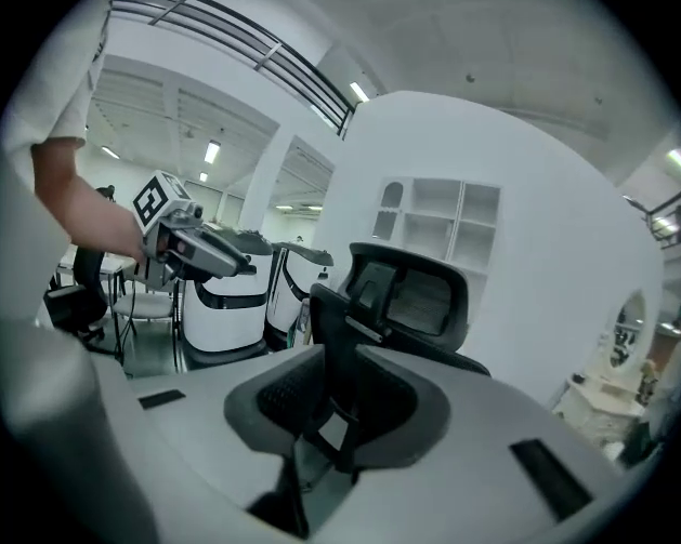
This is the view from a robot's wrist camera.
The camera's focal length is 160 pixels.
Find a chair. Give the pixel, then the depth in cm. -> x=413, y=299, 31.7 cm
